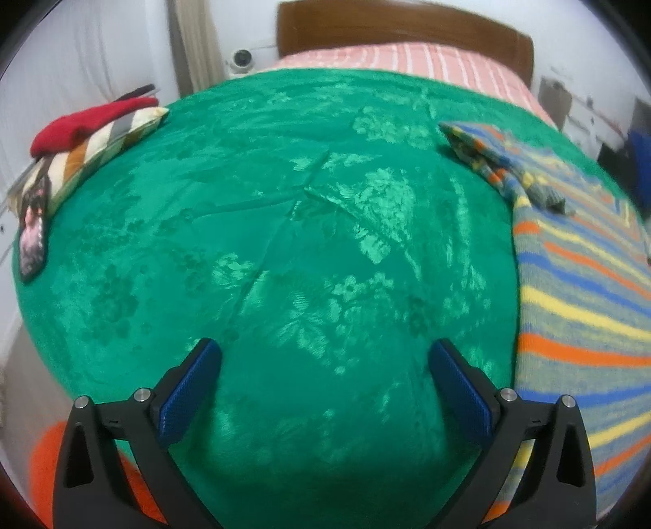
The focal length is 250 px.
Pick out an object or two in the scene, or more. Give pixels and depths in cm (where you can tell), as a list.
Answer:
- green bedspread (284, 243): 14.7 cm
- red garment (81, 121)
- striped pillow (94, 142)
- knitted sweater (582, 293)
- wooden headboard (402, 32)

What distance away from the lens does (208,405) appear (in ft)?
0.301

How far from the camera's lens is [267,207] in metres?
0.169

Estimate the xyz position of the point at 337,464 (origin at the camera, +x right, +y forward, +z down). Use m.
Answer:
(0.006, 0.078, 0.075)

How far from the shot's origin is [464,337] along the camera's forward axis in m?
0.108

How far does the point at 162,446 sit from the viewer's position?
0.151 ft

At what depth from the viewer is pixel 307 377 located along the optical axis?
101 mm

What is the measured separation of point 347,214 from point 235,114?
1.056 ft

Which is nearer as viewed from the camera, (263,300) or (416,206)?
(263,300)

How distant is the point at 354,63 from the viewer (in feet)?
3.550

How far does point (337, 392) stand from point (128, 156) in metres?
0.431

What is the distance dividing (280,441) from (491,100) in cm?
108.7

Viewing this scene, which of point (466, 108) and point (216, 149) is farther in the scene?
point (466, 108)

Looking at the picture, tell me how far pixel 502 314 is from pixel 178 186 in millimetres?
267

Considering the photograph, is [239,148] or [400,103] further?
[400,103]

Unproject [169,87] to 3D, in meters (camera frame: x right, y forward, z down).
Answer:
(-1.367, 1.472, -1.646)

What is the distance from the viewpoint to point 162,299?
0.123 meters

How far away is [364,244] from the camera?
0.146 m
